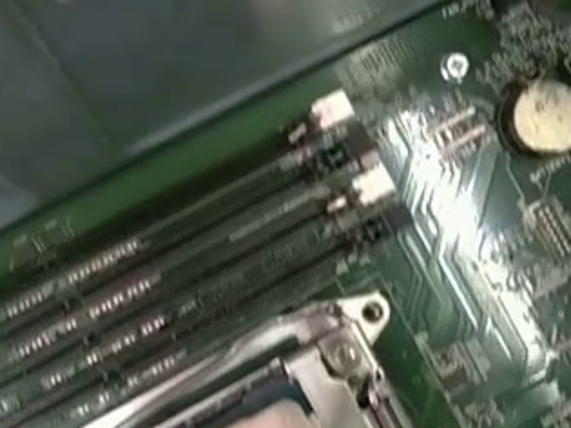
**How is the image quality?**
The photo is blurry and low in detail, with a bright glare on the right side.

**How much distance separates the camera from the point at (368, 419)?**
It's about 17.9 centimeters away.

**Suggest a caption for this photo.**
A close-up of a green computer motherboard with memory slots beside a metal-framed socket.

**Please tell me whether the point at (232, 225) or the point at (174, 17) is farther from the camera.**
The point at (232, 225) is the farther one.

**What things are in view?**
A green circuit board with long dark memory slots, white and black slot clips, a metal socket frame, a round coin-cell battery and a screw.

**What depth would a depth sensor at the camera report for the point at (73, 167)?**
Looks like 16.0 centimeters.

